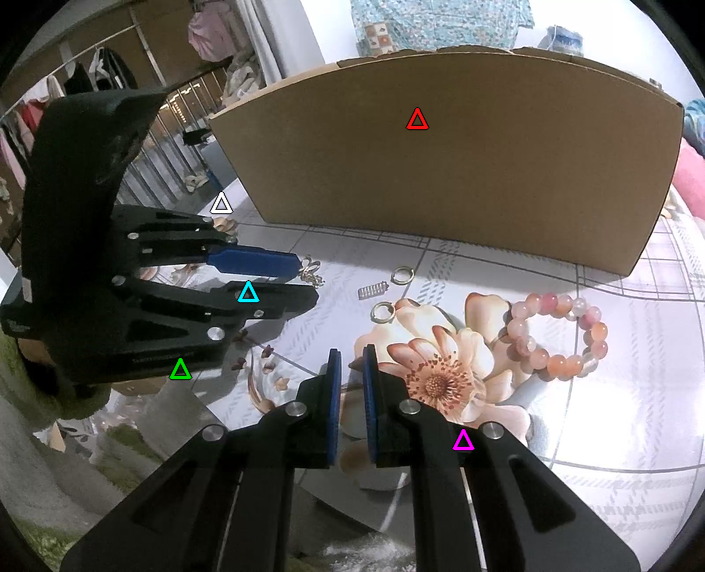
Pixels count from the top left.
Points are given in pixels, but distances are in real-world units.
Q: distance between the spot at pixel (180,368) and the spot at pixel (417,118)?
roughly 5.8in
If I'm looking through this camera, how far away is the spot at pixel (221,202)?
Roughly 12.5in from the viewpoint.
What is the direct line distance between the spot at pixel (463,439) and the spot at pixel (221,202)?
Close to 14.3in.
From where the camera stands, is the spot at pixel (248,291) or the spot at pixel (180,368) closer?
It looks like the spot at pixel (180,368) is nearer.
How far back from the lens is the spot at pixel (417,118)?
Maybe 4.1in.
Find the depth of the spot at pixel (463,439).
Maybe 2.5in.
